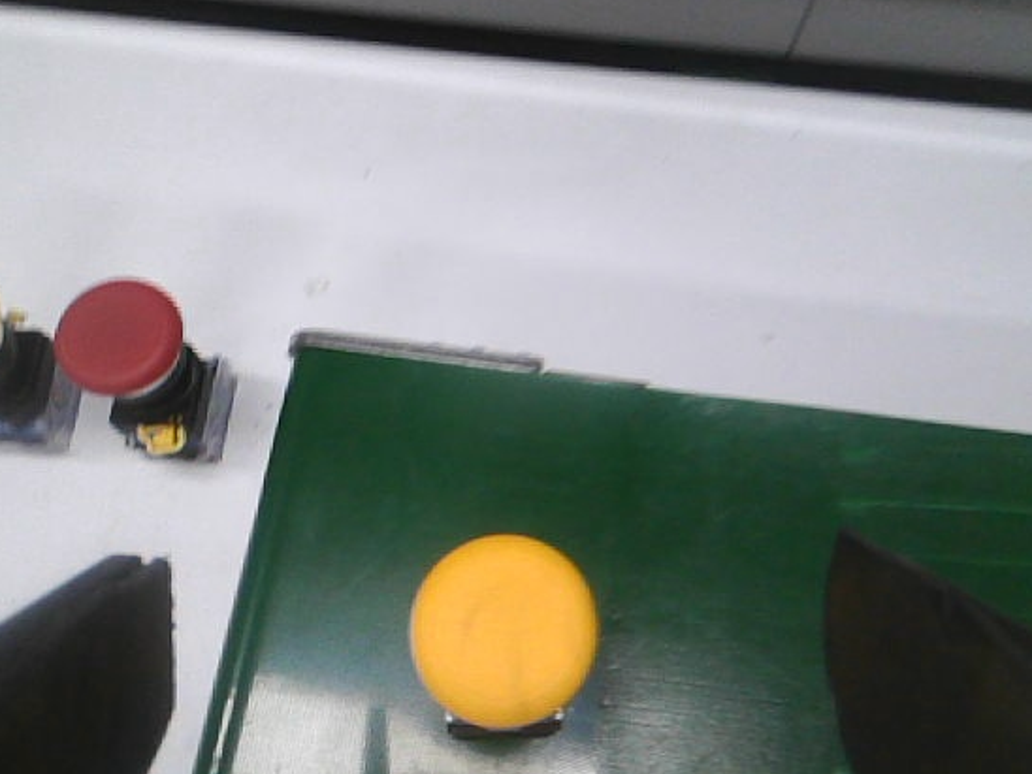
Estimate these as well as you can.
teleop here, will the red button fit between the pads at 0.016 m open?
No
